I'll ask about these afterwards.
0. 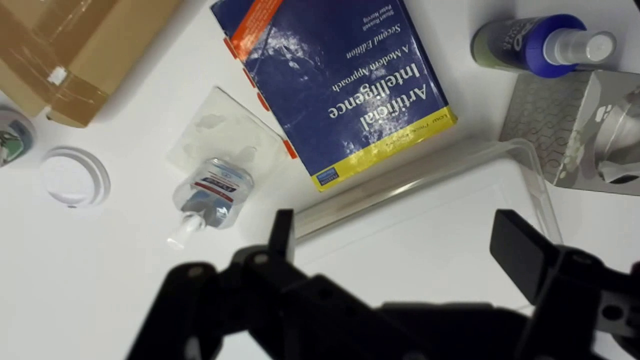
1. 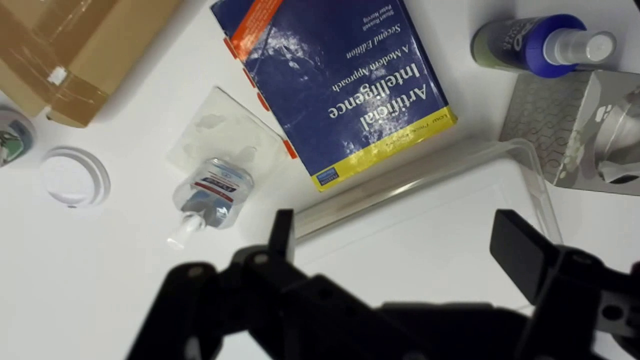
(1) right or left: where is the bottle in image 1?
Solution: Left
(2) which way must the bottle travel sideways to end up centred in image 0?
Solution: Right
